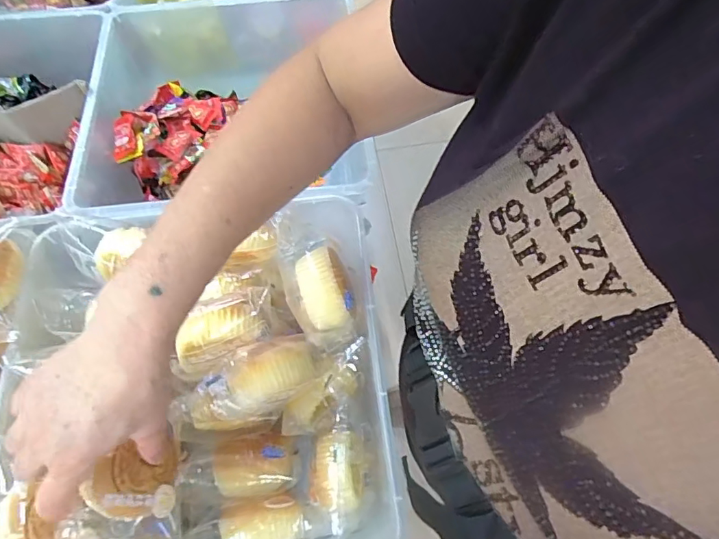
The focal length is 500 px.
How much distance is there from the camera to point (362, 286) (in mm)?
425

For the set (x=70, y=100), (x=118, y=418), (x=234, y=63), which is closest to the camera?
(x=118, y=418)

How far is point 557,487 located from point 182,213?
0.828 ft

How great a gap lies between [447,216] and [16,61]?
2.230 ft

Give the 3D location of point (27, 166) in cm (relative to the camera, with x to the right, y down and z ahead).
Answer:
(-37.0, -11.6, 54.9)

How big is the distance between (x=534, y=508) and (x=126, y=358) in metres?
0.23

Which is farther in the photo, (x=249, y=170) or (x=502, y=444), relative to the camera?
(x=249, y=170)

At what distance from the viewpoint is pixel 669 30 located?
16.1 cm

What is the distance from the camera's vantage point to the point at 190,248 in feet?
1.01

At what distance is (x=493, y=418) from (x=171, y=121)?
0.48m

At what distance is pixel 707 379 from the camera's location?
0.542 ft

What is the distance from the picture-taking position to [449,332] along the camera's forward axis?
0.27m

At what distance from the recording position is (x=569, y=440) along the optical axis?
21.4cm

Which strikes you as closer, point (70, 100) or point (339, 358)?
point (339, 358)

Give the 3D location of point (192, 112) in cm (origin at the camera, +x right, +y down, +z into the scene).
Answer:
(-19.8, -18.7, 58.0)

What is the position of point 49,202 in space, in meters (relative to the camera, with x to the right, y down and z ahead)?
(-0.325, -0.072, 0.519)

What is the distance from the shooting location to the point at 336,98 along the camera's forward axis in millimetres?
335

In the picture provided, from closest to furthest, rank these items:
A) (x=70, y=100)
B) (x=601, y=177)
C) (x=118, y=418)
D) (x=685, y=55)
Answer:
(x=685, y=55) < (x=601, y=177) < (x=118, y=418) < (x=70, y=100)

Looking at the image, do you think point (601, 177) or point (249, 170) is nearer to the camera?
point (601, 177)

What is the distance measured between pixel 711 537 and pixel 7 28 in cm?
79.1

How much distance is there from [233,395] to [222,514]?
4.74 inches

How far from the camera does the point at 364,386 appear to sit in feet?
1.58

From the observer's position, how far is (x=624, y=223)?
180 mm
